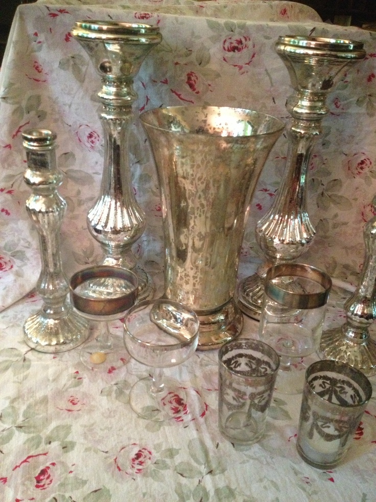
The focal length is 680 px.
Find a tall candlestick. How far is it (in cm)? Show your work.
Position in the image: (116, 123)
Opposite edges: (114, 21), (139, 299)
Apparent size = sqrt((139 - 114)^2 + (299 - 21)^2) = 279 px
True size ≈ 36.3 cm
Depth = focal length * true size / apparent size = 680 * 36.3 / 279 = 88.5 cm
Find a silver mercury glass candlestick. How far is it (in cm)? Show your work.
Position in the image: (302, 134)
Opposite edges: (259, 318), (324, 40)
Apparent size = sqrt((324 - 259)^2 + (318 - 40)^2) = 285 px
True size ≈ 37.3 cm
Depth = focal length * true size / apparent size = 680 * 37.3 / 285 = 89.0 cm
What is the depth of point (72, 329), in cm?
89.1
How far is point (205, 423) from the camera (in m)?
0.782
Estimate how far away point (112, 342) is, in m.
0.892
